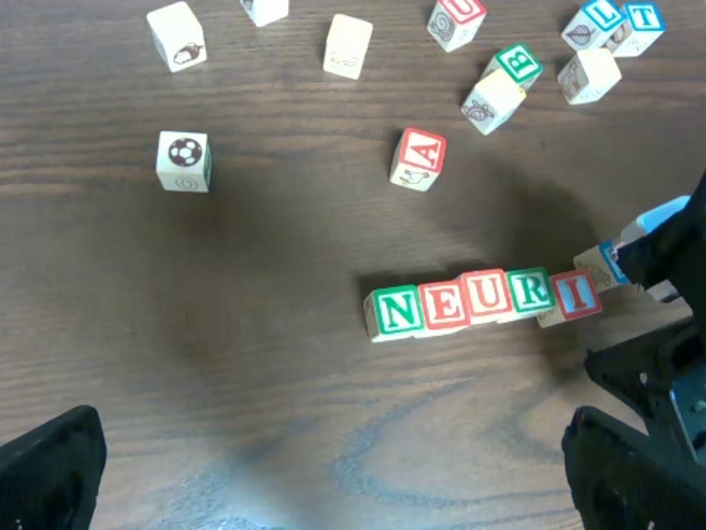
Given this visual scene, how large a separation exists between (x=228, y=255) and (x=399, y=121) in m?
0.17

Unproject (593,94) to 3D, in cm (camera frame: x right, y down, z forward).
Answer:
(19.6, -13.9, 39.8)

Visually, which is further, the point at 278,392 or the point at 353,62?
the point at 353,62

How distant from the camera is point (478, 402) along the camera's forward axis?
0.32 meters

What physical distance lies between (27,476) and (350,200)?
289 mm

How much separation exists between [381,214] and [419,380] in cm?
11.9

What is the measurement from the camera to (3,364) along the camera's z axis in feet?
0.91

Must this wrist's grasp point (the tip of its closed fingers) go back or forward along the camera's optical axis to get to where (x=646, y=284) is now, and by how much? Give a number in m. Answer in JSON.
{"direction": "forward", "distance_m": 0.134}

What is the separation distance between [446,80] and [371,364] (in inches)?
9.37

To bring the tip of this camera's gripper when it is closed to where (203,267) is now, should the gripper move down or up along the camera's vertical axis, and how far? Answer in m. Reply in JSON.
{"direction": "up", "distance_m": 0.032}

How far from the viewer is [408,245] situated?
1.130ft

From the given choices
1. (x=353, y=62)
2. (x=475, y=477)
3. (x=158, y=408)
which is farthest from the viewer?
(x=353, y=62)

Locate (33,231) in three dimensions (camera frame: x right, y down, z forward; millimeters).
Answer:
(-211, -22, 303)

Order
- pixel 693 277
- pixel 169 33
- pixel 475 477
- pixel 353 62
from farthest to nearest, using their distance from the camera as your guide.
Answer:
pixel 353 62
pixel 169 33
pixel 475 477
pixel 693 277

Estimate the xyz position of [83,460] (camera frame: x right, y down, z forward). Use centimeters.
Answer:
(-5.2, 3.7, 8.8)

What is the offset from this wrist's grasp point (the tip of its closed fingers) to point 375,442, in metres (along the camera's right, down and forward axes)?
(0.019, 0.078, 0.206)

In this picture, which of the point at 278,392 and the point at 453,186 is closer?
the point at 278,392

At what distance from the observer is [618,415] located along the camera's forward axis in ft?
1.10

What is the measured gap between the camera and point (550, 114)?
0.40 meters

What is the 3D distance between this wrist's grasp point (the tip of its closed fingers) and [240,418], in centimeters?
21.6

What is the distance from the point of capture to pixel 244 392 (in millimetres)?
297

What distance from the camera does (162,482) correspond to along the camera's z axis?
0.27 m

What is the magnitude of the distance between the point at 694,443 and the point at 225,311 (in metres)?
0.26

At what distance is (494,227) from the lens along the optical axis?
0.36 metres

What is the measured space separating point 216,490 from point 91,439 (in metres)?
0.21

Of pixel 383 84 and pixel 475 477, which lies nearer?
pixel 475 477

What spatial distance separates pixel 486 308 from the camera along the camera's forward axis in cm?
30.8
